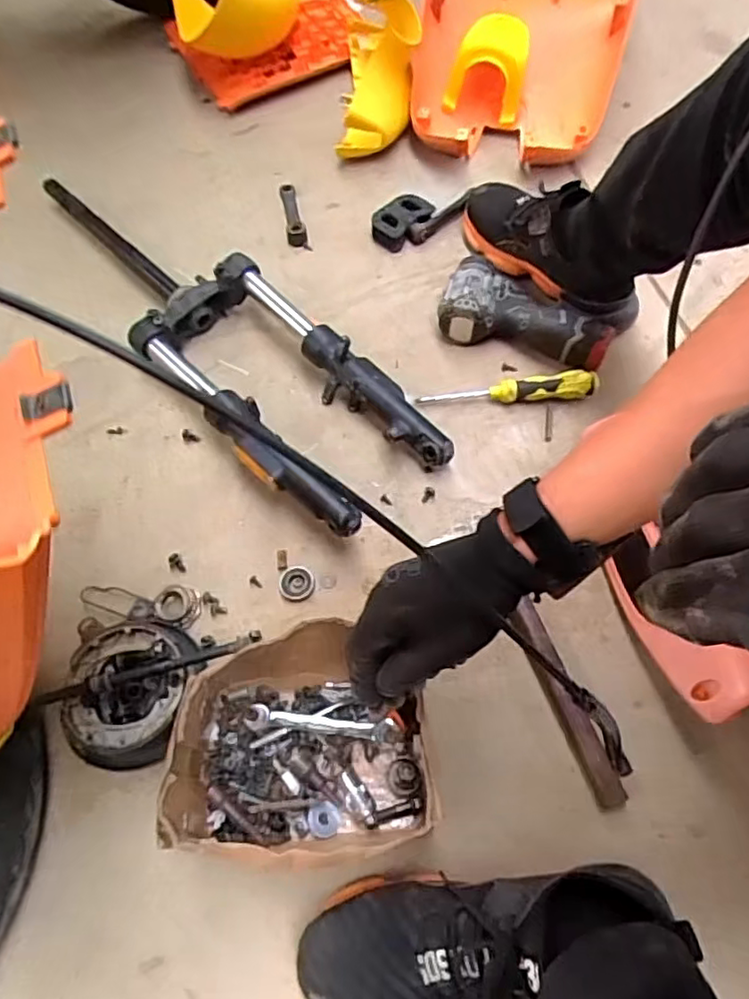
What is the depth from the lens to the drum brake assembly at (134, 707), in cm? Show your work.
Edge pixels: (146, 619), (98, 768)
Actual span across the line of sight ≈ 13.7 cm
Span in the image = √((146 − 98)² + (768 − 619)²) = 157 px
Focal length ≈ 620 px
Distance from the camera = focal length × actual span / span in the image = 620 × 13.7 / 157 = 54.1 cm
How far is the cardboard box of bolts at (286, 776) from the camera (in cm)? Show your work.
Edge pixels: (158, 801), (435, 801)
Actual span across the line of sight ≈ 22.8 cm
Span in the image = 435 − 158 = 277 px
Distance from the camera = focal length × actual span / span in the image = 620 × 22.8 / 277 = 51.0 cm
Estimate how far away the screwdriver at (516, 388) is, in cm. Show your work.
Edge pixels: (412, 399), (596, 389)
Actual span across the line of sight ≈ 21.1 cm
Span in the image = √((596 − 412)² + (399 − 389)²) = 184 px
Distance from the camera = focal length × actual span / span in the image = 620 × 21.1 / 184 = 71.1 cm
